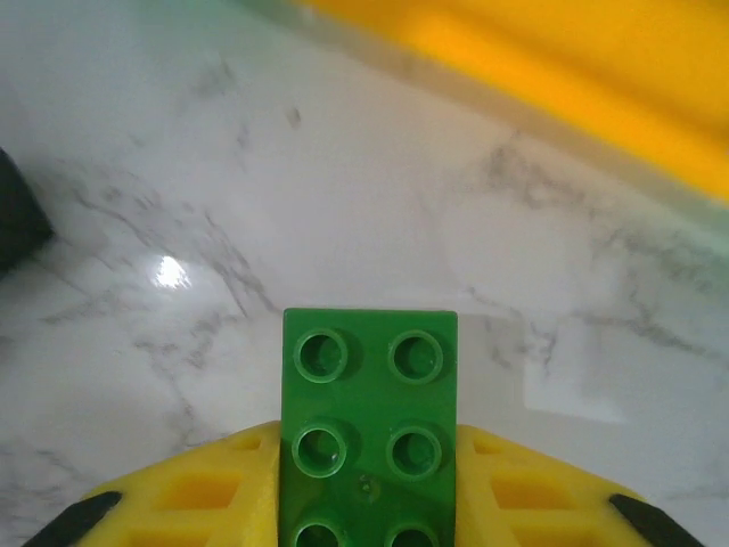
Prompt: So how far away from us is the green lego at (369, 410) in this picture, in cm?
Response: Maybe 8cm.

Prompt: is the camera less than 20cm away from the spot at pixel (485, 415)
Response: yes

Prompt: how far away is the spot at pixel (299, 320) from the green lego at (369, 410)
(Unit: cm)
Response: Close to 2cm.

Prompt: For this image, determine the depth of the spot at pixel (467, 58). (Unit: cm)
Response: Approximately 9cm.

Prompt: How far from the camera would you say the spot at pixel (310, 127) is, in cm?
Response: About 13cm from the camera.

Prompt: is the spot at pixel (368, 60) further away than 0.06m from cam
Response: yes

